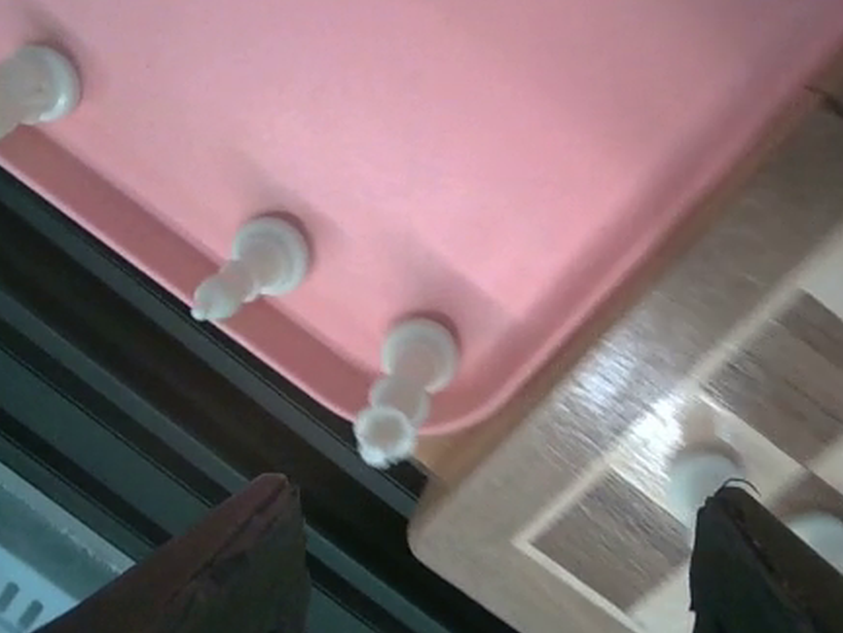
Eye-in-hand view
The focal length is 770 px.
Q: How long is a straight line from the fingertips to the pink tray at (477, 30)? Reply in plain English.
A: The straight-line distance between the gripper tips and the pink tray at (477, 30) is 107 millimetres.
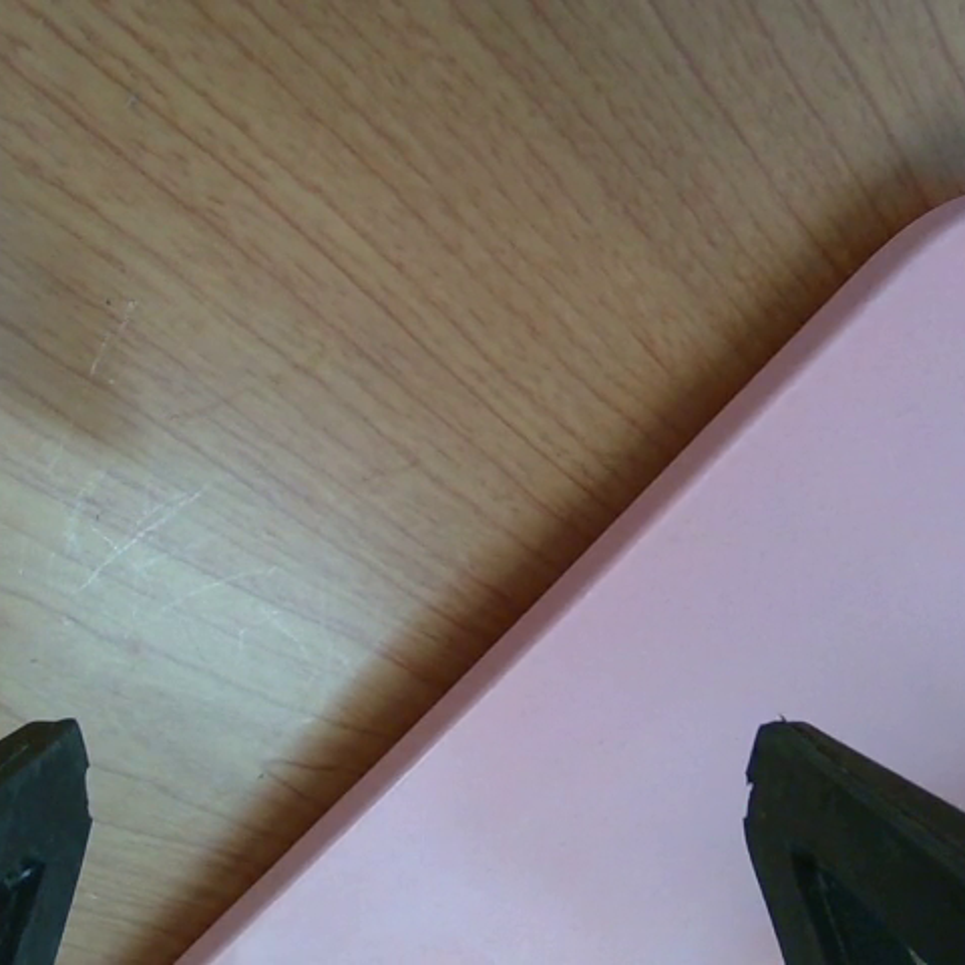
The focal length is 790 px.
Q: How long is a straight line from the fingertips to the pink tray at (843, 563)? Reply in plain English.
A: The straight-line distance between the gripper tips and the pink tray at (843, 563) is 133 millimetres.
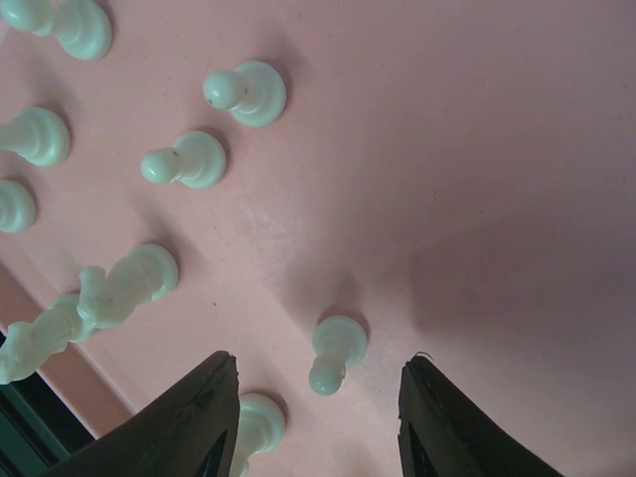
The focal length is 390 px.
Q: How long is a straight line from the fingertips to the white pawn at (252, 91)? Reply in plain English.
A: The straight-line distance between the gripper tips and the white pawn at (252, 91) is 70 millimetres.
